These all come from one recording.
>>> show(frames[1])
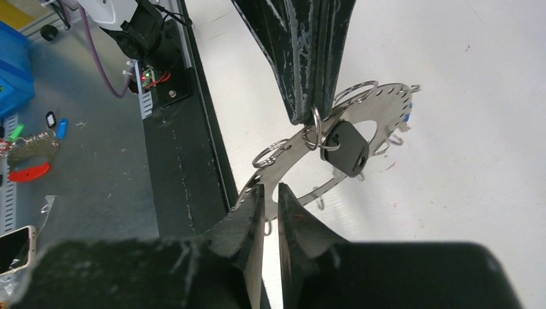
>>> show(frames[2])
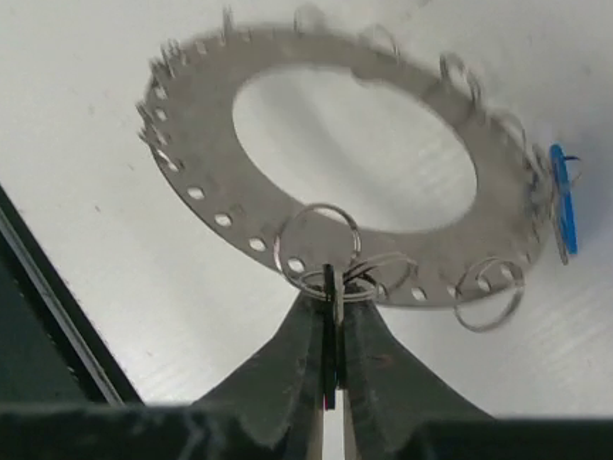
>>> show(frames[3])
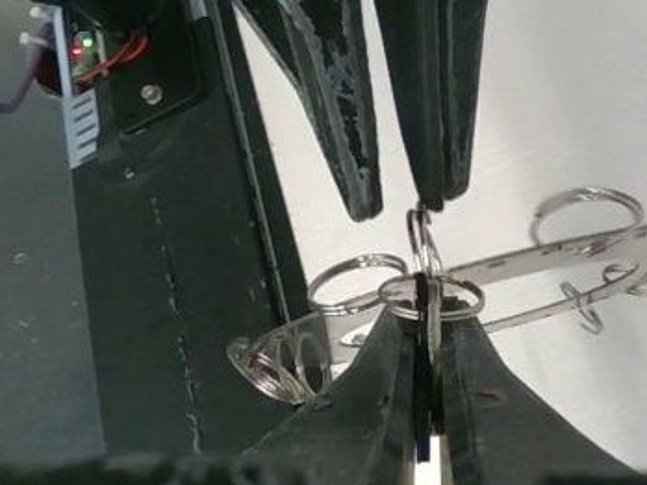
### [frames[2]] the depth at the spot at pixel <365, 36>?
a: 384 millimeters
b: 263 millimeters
b

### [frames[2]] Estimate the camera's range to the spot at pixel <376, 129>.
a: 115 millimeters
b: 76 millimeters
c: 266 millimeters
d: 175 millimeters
c

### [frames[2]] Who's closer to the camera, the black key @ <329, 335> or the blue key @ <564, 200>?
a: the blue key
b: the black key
b

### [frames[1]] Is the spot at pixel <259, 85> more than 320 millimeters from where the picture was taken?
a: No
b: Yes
b

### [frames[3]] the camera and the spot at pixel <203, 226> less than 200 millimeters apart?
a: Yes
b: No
b

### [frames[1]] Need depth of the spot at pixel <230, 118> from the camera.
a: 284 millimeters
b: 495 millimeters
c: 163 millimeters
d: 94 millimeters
b

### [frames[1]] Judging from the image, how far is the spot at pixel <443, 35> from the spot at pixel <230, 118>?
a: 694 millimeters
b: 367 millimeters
b

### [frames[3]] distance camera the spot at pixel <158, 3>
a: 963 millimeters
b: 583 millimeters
b

